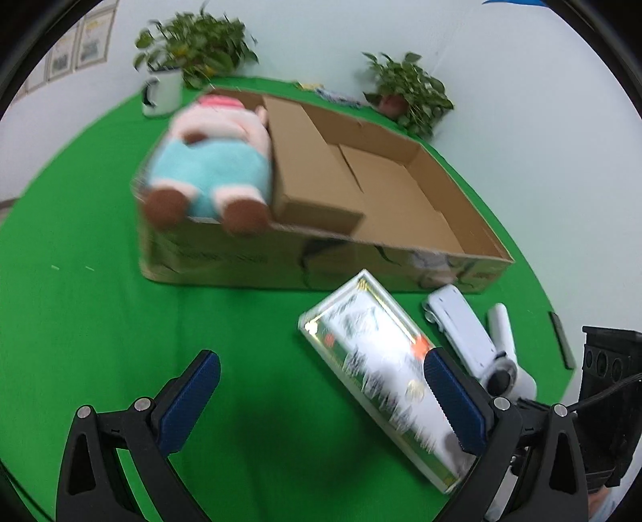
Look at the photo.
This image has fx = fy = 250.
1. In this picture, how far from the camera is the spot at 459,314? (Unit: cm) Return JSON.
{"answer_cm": 23}
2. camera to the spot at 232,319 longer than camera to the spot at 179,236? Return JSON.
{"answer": true}
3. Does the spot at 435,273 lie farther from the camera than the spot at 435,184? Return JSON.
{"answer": false}
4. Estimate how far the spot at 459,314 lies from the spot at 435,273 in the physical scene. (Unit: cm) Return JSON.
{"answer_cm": 5}
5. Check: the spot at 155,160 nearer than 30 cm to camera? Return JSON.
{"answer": true}
